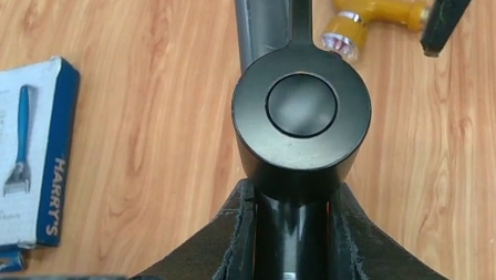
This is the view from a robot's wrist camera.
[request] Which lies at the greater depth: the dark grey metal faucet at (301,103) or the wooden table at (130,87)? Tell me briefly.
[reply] The wooden table is farther.
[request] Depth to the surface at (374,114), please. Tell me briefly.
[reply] I'd estimate 0.402 metres.
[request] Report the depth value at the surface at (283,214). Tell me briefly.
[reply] I'd estimate 0.122 metres.
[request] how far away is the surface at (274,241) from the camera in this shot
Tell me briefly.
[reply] Depth: 0.121 metres.
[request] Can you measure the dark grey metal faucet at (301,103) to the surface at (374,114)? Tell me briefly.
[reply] Best guess: 0.315 metres.
